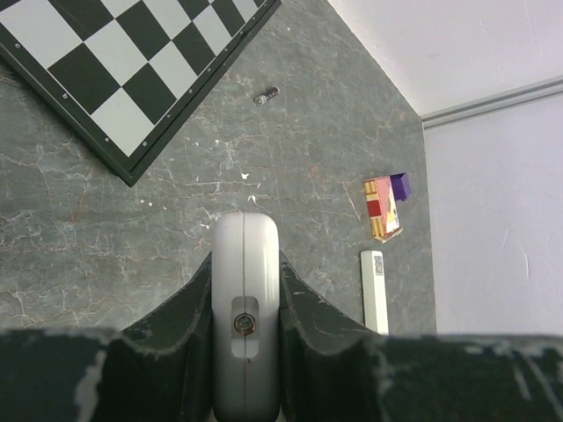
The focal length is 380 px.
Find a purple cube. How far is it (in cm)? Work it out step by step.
Location: (400, 180)
Edge pixels: (398, 173), (404, 201)
Size in pixels = sqrt((404 - 398)^2 + (201 - 173)^2) = 29 px
Real size ≈ 4.9 cm
Depth = focal length * real size / size in pixels = 380 * 4.9 / 29 = 64.2 cm
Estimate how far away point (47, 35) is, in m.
0.23
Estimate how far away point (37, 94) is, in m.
0.23
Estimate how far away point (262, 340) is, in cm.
8.8
